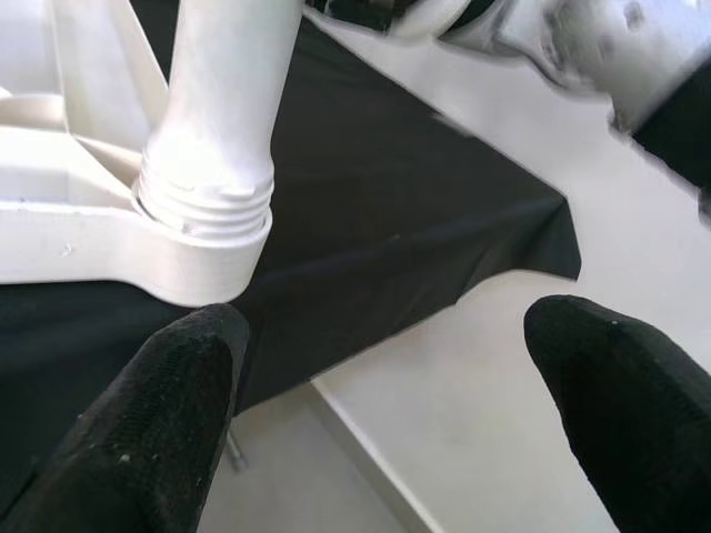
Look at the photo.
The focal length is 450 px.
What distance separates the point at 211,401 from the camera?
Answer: 7.7 cm
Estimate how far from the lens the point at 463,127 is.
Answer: 62.5 cm
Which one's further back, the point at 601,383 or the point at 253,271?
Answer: The point at 253,271
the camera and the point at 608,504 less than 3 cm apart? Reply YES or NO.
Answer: NO
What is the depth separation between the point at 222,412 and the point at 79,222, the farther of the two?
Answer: 9.7 cm
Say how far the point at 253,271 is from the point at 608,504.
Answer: 19.9 cm
